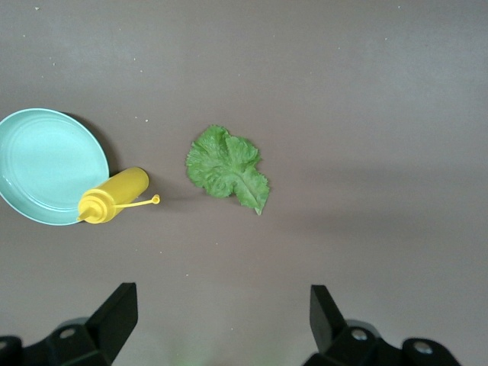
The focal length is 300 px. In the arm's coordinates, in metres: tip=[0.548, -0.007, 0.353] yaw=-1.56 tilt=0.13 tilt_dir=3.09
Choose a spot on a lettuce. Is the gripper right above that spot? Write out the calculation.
Lettuce: pixel (226, 168)
Where the gripper would land: (239, 169)
Error right in the picture ≈ -0.022 m
Error up in the picture ≈ 0.002 m
Picture right, in the arm's axes = (cos(yaw), sin(yaw)) = (cos(-1.56), sin(-1.56)) = (0.011, -1.000)
Picture up, in the arm's axes = (-sin(yaw), cos(yaw)) = (1.000, 0.011)
Move = error right · picture right + error up · picture up = -0.022 · (0.011, -1.000) + 0.002 · (1.000, 0.011) = (0.002, 0.022) m
Target = tip + move = (0.548, -0.007) + (0.002, 0.022) = (0.550, 0.015) m
Length of the move = √(0.002² + 0.022²) = 0.022 m
Lined up (within 0.02 m)? 0.022 ≥ 0.02, so no
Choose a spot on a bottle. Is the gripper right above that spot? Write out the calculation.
Bottle: pixel (113, 197)
Where the gripper would land: (239, 169)
Error right in the picture ≈ -0.161 m
Error up in the picture ≈ -0.010 m
Picture right, in the arm's axes = (cos(yaw), sin(yaw)) = (cos(-1.56), sin(-1.56)) = (0.011, -1.000)
Picture up, in the arm's axes = (-sin(yaw), cos(yaw)) = (1.000, 0.011)
Move = error right · picture right + error up · picture up = -0.161 · (0.011, -1.000) + (-0.010) · (1.000, 0.011) = (-0.012, 0.161) m
Target = tip + move = (0.548, -0.007) + (-0.012, 0.161) = (0.536, 0.154) m
Length of the move = √((-0.012)² + 0.161²) = 0.161 m
Lined up (within 0.02 m)? 0.161 ≥ 0.02, so no
